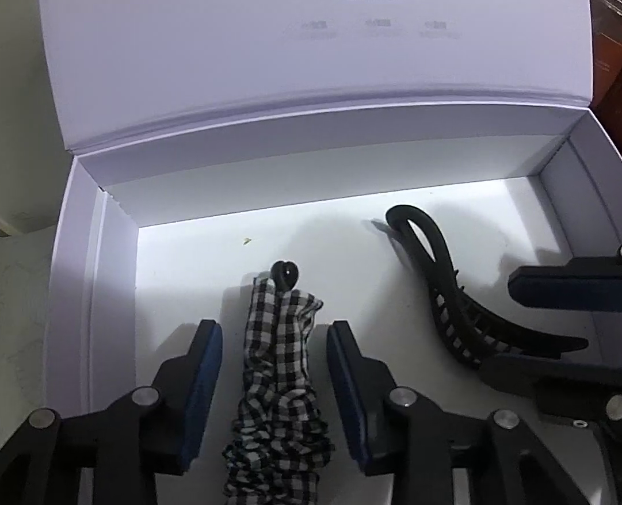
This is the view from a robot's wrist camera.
[INFO] the surface at (307, 5) or the surface at (211, 248) in front: surface at (307, 5)
[INFO] the surface at (265, 445) distance from viewpoint (mm): 96
[INFO] range to the surface at (425, 219) (mm): 133
[INFO] the surface at (409, 331) depth from viewpoint (mm): 134
[INFO] d(the surface at (307, 5), the surface at (265, 445)) (mm): 135
[INFO] lens-to-surface at (205, 173) distance (mm): 125
